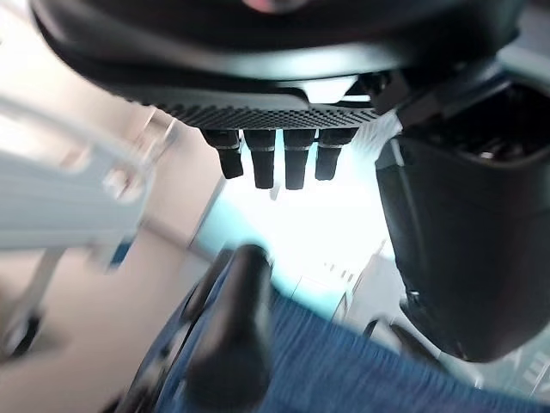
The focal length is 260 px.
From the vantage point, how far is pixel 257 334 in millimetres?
144

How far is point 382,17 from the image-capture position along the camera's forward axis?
0.141 ft

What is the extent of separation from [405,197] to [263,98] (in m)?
0.039

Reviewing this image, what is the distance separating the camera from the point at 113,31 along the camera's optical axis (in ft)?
0.144

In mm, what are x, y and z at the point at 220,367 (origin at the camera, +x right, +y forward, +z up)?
(-33, 130, -75)

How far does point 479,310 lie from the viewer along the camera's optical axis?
61 millimetres

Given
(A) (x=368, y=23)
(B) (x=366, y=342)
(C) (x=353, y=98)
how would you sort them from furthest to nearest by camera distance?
1. (B) (x=366, y=342)
2. (C) (x=353, y=98)
3. (A) (x=368, y=23)

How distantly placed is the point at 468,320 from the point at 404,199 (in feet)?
0.115

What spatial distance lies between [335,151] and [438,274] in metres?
0.097

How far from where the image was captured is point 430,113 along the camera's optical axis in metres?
0.051

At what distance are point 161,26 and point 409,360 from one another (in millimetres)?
290

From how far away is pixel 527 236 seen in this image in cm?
4.8

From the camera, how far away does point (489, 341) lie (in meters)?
0.064

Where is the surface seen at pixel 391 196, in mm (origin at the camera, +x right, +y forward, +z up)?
(24, 61, 4)

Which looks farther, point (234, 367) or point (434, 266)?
point (234, 367)

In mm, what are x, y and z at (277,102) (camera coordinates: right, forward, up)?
(-2, 64, 27)

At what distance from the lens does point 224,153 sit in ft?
0.466

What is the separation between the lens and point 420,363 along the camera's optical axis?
244 mm

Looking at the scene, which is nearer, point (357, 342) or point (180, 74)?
point (180, 74)

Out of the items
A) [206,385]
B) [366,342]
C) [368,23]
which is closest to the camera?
[368,23]

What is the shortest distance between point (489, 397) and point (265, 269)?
0.243m

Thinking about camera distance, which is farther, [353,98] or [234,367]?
[234,367]

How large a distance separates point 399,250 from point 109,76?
75 millimetres
